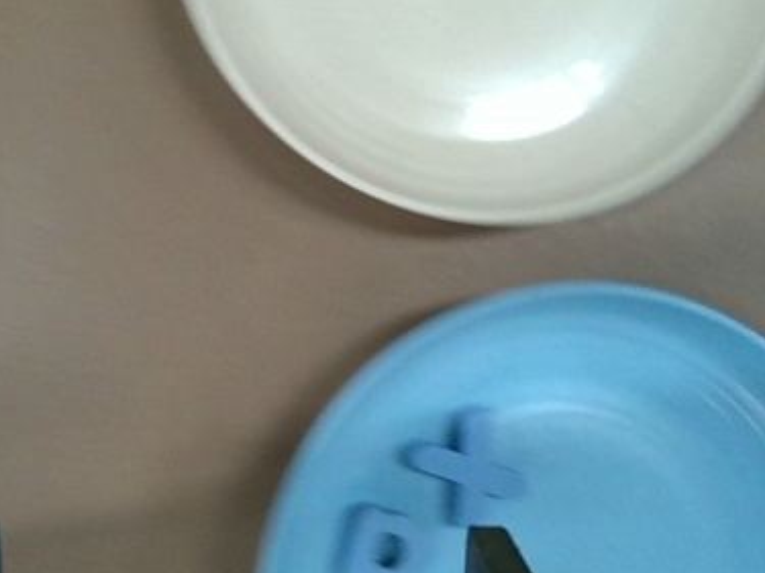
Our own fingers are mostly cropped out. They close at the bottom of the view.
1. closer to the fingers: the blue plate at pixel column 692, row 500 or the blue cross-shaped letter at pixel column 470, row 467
The blue cross-shaped letter
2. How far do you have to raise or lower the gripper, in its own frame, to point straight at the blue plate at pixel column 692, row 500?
Down 2.2 cm
